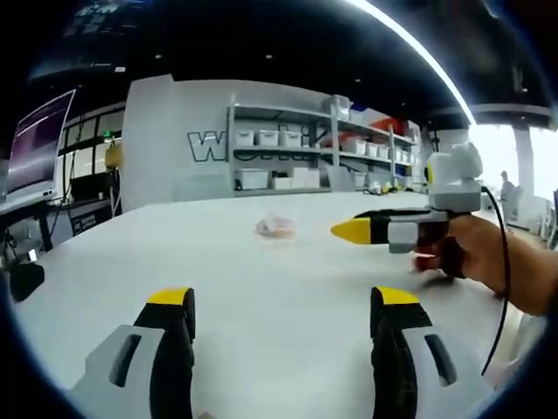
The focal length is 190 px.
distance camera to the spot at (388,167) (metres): 3.45
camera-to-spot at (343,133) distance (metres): 3.36
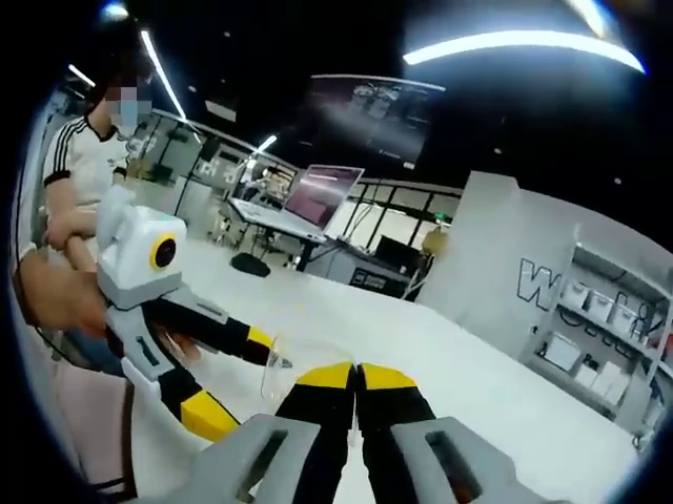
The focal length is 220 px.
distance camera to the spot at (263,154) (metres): 4.90
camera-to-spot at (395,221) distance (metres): 4.41
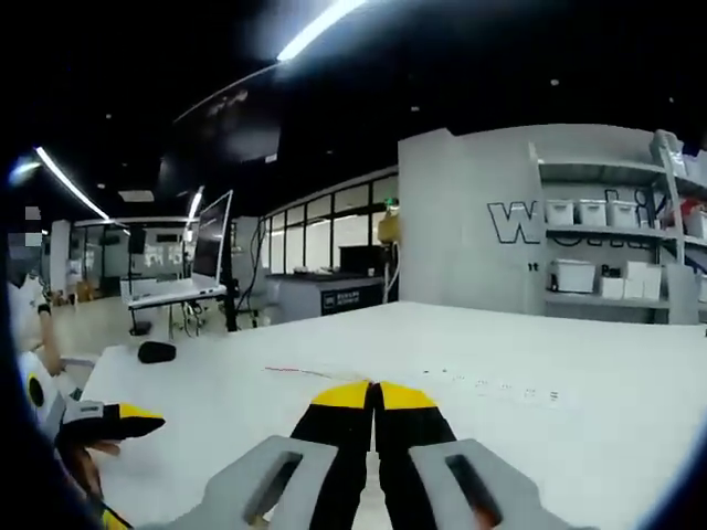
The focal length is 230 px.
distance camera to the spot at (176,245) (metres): 3.94
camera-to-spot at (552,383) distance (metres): 0.26
